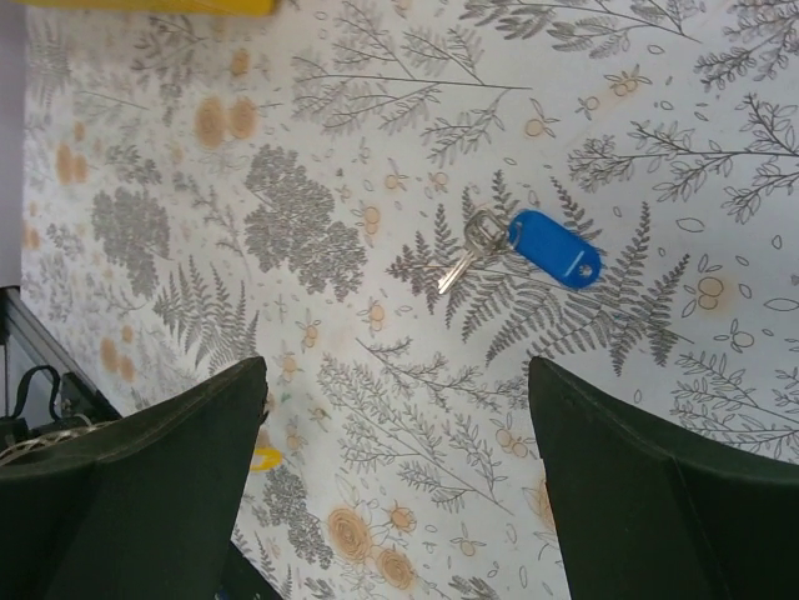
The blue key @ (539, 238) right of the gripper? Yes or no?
yes
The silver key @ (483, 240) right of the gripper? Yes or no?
yes
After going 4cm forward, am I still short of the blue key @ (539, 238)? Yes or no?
yes
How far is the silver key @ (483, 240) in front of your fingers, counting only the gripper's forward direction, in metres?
about 0.111m
